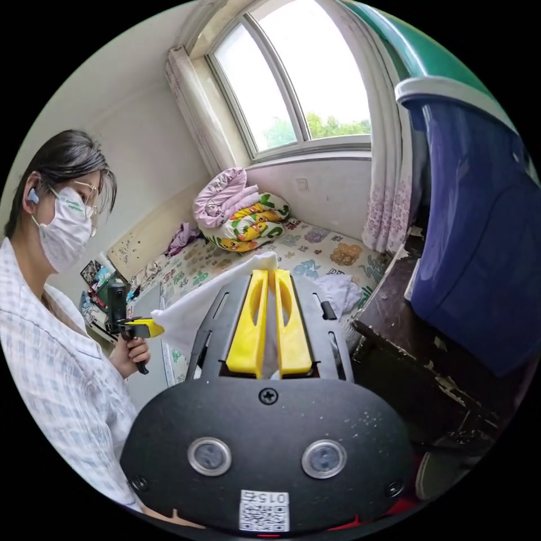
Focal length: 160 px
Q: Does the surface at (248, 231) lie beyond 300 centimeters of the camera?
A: no
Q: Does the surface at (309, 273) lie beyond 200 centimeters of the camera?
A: no
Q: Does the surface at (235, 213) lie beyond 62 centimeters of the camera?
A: yes
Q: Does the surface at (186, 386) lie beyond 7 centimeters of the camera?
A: no
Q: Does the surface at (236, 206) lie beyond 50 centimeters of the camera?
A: yes
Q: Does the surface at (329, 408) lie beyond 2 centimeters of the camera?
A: yes
